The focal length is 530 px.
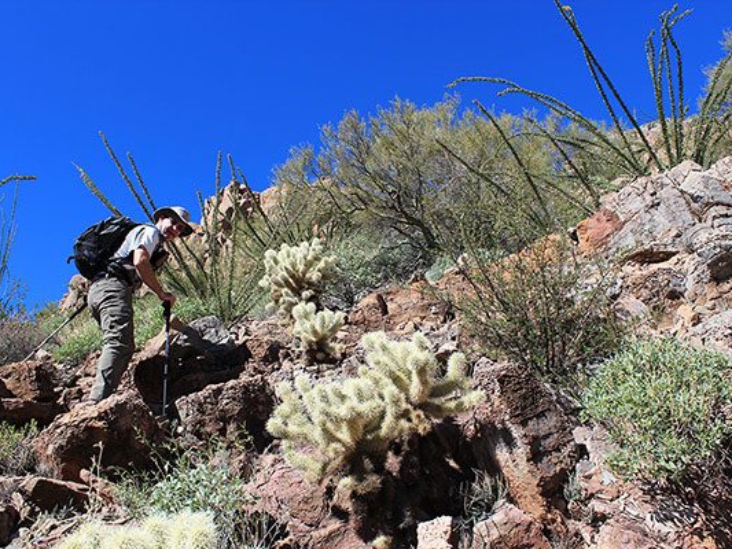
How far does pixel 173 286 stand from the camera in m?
8.19

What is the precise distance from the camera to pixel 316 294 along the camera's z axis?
6.37m

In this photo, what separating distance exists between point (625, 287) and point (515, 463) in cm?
200

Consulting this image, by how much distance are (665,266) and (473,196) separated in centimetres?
324

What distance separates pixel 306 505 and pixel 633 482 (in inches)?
66.0

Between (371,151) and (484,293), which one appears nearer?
(484,293)

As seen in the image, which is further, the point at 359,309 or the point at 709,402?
the point at 359,309

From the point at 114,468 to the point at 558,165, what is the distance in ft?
32.4

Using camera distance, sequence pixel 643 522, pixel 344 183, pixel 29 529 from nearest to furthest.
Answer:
pixel 643 522 → pixel 29 529 → pixel 344 183

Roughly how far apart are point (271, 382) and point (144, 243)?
166 cm

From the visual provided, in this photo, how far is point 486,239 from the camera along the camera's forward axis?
4816 millimetres

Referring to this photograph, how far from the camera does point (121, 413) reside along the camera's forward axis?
3.54m

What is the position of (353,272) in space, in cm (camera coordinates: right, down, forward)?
(-19, -3, 834)

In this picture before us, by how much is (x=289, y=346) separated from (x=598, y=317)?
122 inches

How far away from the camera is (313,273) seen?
628 cm

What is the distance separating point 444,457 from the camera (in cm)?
304

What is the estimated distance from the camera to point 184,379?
4789mm

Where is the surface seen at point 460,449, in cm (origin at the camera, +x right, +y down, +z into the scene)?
(55, 102, 311)

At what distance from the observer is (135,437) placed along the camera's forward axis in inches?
140

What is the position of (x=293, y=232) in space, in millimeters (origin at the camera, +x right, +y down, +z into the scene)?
(-1476, -851, 10830)

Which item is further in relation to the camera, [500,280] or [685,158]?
[685,158]

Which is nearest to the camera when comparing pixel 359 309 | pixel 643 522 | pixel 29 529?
pixel 643 522

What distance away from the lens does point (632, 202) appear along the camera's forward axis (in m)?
5.16
